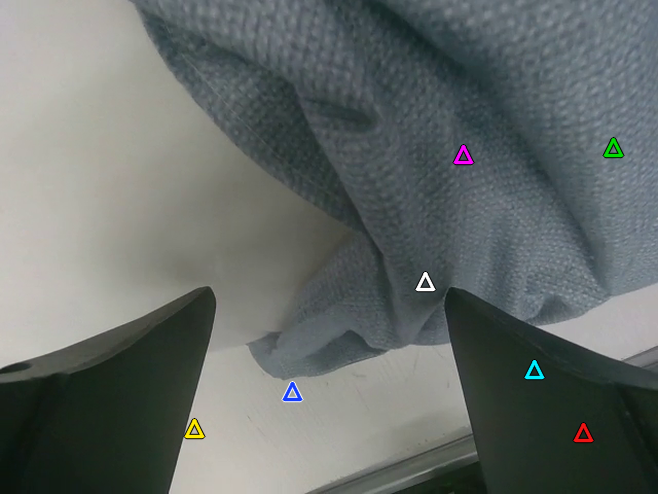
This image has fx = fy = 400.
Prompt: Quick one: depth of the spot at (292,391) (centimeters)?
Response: roughly 35.7 centimetres

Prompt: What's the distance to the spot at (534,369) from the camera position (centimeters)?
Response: roughly 8.5 centimetres

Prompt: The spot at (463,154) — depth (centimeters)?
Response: roughly 11.9 centimetres

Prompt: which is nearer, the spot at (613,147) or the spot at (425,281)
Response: the spot at (613,147)

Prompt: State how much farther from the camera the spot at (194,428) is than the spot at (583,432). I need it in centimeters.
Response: roughly 31.4 centimetres

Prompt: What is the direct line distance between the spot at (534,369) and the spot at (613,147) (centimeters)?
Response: roughly 5.8 centimetres

